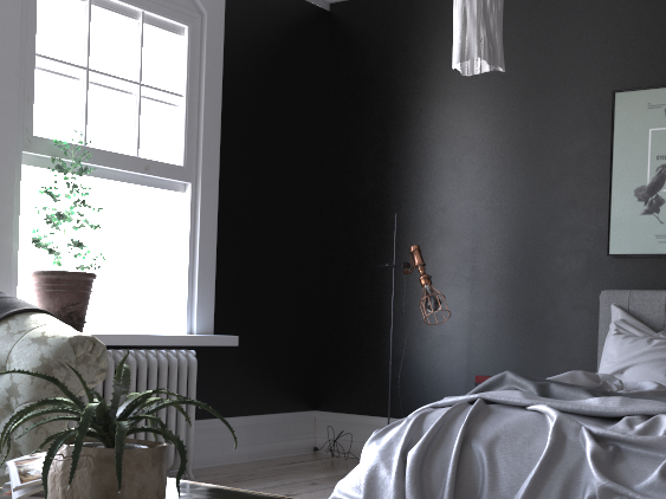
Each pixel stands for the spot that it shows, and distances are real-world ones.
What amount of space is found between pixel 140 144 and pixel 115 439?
4.76m

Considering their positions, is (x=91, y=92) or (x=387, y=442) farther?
(x=91, y=92)

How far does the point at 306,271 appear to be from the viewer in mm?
8105

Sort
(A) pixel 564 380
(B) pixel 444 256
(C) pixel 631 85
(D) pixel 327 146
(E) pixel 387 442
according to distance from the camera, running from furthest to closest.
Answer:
(D) pixel 327 146 > (B) pixel 444 256 > (C) pixel 631 85 > (A) pixel 564 380 > (E) pixel 387 442

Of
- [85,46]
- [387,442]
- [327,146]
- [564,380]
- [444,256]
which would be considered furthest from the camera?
[327,146]

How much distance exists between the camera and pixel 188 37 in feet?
22.6

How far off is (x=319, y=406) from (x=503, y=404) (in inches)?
142

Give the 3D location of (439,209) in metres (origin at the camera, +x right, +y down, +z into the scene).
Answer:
(0.77, -0.28, 7.68)

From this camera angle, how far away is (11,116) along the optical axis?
568cm

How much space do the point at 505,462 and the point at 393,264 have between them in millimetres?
3725

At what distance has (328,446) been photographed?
802 centimetres

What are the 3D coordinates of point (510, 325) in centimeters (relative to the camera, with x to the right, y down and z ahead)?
(123, 53, 728)

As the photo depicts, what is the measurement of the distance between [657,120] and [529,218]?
41.4 inches

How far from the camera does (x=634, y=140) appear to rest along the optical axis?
22.5 feet

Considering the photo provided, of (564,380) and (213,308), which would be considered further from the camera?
(213,308)

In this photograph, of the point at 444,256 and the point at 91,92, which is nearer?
the point at 91,92

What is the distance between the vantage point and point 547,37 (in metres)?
7.32

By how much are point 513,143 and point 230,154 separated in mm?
1975

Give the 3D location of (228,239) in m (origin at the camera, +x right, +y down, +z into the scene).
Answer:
(-0.73, -0.07, 7.35)

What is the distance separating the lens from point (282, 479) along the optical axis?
21.9 ft

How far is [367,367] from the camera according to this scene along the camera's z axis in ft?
26.0

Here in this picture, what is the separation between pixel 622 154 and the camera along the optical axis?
22.6 ft

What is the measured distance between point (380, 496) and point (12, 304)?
173 centimetres
